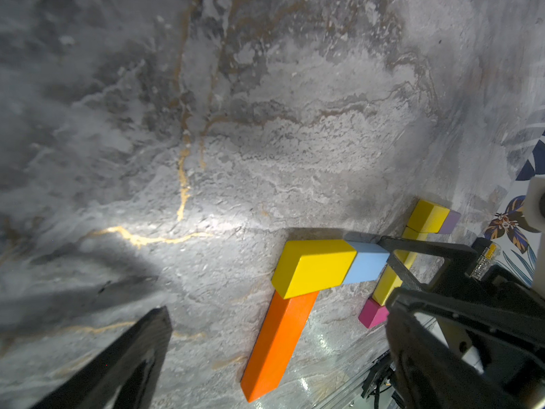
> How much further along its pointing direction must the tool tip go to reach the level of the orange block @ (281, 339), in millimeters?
38 millimeters.
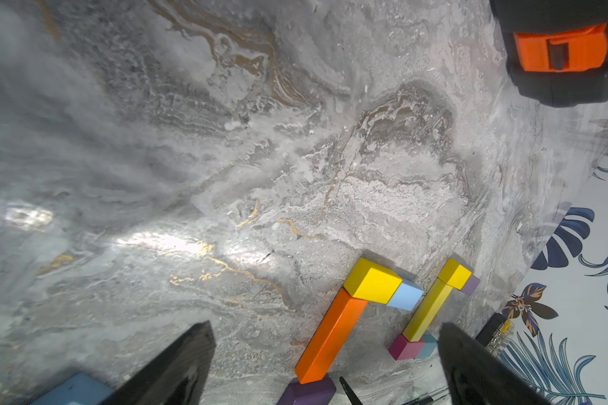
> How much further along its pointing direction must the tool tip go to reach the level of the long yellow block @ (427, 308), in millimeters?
164 millimeters.
